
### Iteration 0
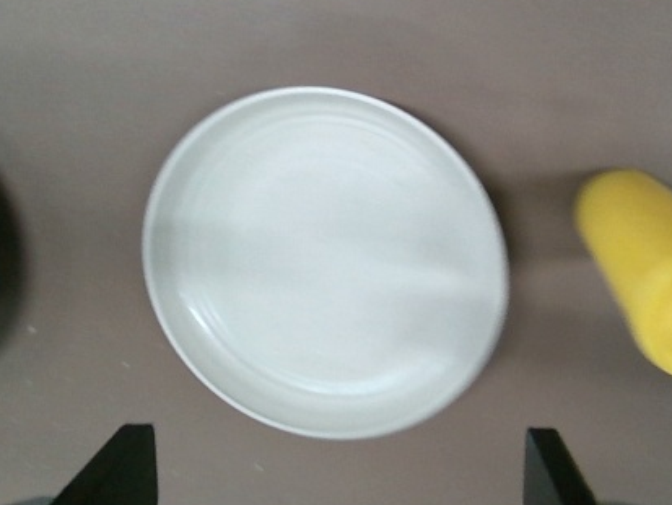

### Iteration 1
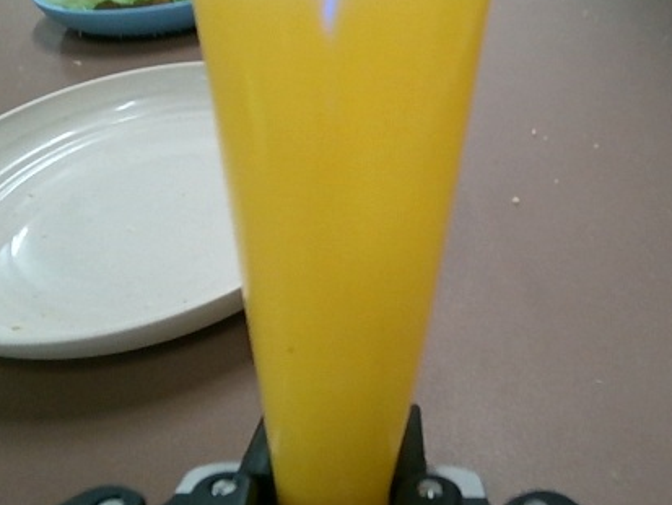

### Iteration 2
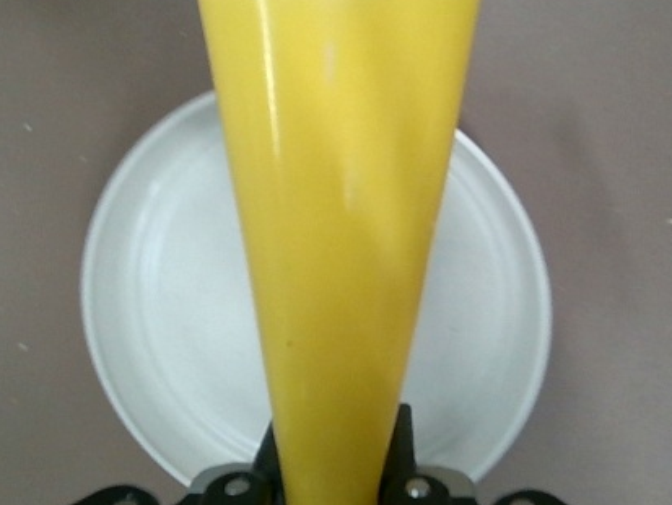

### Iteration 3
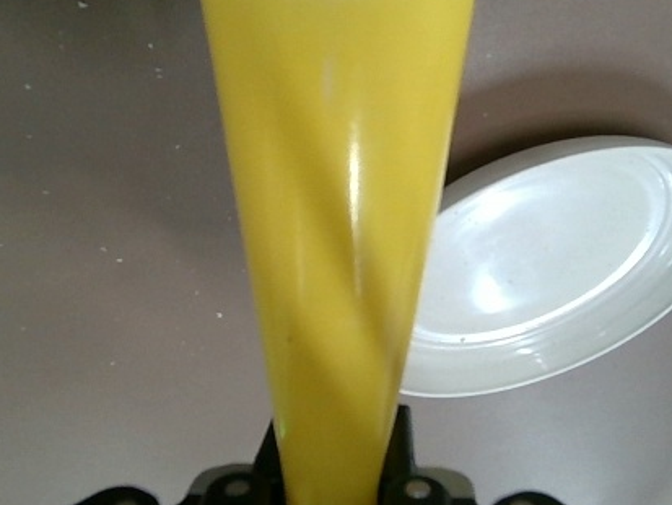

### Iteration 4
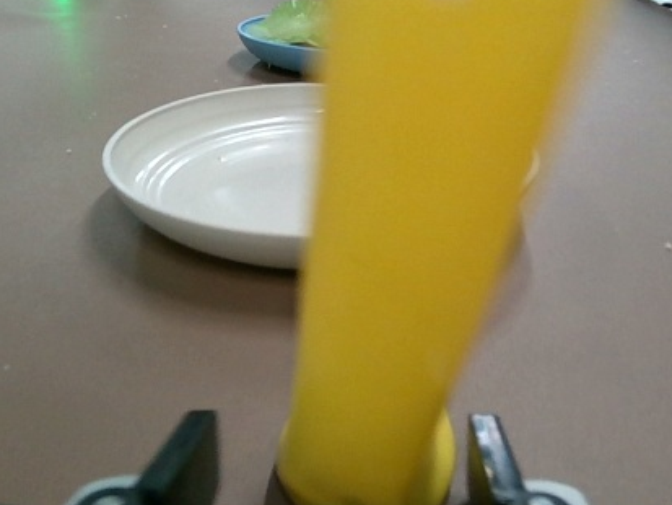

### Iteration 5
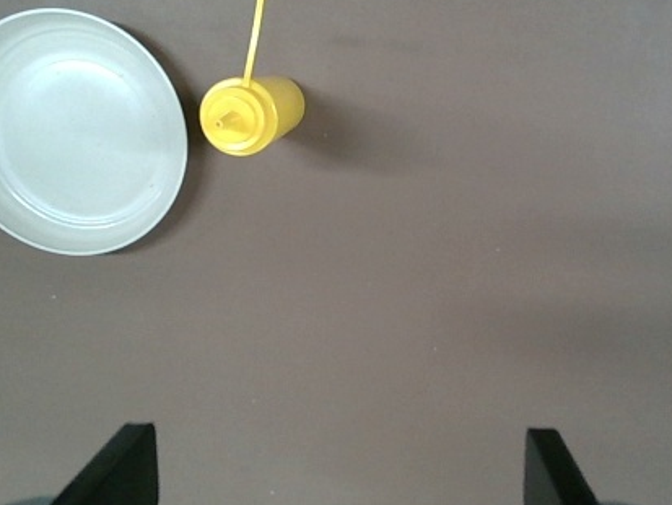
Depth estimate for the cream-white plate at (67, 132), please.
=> 0.535 m.
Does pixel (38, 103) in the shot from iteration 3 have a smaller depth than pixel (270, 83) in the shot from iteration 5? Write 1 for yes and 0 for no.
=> 1
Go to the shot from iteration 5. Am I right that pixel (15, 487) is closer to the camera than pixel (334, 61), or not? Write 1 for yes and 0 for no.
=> 0
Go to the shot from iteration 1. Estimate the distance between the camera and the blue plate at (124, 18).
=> 0.425 m.
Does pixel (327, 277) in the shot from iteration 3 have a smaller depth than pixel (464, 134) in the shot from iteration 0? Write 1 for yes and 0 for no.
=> 1
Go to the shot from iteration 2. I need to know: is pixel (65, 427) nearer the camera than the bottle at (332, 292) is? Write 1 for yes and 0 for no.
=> 0
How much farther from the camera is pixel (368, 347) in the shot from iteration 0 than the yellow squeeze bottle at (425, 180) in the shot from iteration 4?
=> 0.272 m.
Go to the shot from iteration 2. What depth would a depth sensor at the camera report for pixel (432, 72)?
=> 0.087 m.
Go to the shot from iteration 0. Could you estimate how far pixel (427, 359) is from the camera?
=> 0.356 m.
